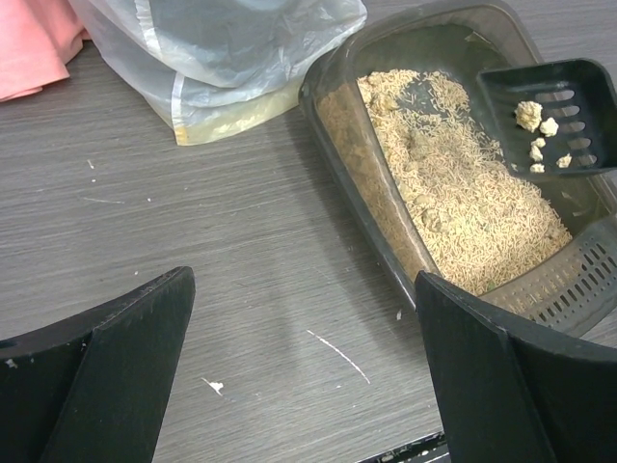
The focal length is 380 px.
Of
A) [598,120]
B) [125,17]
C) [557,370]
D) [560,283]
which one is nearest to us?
[557,370]

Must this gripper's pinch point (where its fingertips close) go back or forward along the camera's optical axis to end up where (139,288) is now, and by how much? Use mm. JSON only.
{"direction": "back", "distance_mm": 34}

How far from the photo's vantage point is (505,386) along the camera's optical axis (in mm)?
82

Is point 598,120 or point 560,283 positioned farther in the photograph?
point 560,283

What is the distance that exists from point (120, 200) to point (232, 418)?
0.229 metres

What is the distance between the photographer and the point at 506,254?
1.343 ft

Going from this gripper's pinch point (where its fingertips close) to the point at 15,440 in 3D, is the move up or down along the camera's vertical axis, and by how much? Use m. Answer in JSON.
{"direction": "down", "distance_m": 0.018}

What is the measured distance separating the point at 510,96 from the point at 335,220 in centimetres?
19.3

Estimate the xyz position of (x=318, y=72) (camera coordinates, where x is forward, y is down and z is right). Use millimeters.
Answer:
(347, -148, 9)

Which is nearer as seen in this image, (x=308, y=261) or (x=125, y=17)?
(x=125, y=17)

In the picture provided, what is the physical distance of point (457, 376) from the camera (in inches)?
4.21

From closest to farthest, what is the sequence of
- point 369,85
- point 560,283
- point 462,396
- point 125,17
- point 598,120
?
point 462,396
point 125,17
point 598,120
point 560,283
point 369,85

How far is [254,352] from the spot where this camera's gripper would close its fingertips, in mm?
225

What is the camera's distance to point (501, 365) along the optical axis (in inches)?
3.28

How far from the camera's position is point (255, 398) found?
33.8 cm

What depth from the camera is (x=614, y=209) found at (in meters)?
0.369

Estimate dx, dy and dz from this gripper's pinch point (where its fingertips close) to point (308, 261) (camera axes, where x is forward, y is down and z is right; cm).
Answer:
(23.1, 1.2, 0.2)

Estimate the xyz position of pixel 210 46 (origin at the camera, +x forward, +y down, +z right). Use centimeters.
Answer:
(31.0, -15.4, -8.2)

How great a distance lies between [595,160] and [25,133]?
51.2cm

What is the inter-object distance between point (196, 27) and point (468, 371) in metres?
0.297

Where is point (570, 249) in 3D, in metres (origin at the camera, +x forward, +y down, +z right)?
(0.358, 0.015, 0.251)

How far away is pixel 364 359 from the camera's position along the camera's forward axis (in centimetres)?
36.6

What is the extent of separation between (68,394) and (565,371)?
0.294ft

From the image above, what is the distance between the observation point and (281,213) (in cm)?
38.8

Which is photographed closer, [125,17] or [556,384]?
[556,384]

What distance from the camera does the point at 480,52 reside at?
434 mm

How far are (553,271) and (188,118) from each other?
37.4 centimetres
